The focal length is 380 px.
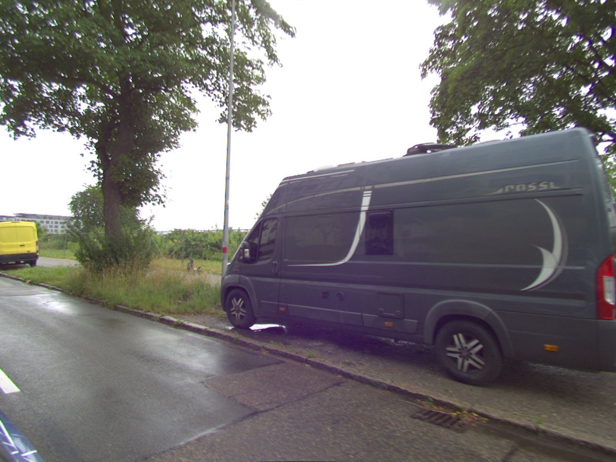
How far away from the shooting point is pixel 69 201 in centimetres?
6604

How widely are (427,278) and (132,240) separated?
10.4 meters

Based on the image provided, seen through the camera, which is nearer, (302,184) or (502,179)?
(502,179)

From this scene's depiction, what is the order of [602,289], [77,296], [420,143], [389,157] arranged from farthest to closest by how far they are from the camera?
1. [77,296]
2. [389,157]
3. [420,143]
4. [602,289]

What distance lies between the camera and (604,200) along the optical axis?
11.5 feet

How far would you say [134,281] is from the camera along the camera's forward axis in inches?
425

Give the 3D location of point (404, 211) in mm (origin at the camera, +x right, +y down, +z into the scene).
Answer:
(1208, -238, 4848)

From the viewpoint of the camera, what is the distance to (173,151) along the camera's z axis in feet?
42.4

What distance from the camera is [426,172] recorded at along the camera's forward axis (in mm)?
4695

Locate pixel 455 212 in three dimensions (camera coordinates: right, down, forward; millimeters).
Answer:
(1681, -205, 4417)

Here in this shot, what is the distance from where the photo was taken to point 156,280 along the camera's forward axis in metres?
9.63

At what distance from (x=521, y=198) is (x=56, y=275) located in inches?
636

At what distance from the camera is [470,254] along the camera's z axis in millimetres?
4283

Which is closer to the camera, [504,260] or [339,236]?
[504,260]

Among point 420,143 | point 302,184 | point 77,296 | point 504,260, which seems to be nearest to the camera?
point 504,260

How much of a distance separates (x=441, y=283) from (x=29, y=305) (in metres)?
8.95

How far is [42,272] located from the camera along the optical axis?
14.8 metres

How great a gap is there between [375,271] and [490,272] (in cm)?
138

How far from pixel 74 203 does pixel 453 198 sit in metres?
73.9

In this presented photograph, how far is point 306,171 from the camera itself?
20.1 ft

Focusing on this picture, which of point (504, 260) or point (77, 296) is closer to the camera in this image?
point (504, 260)

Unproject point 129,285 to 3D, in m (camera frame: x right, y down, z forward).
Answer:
(-5.02, 1.50, 10.72)

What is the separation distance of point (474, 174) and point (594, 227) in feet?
3.93
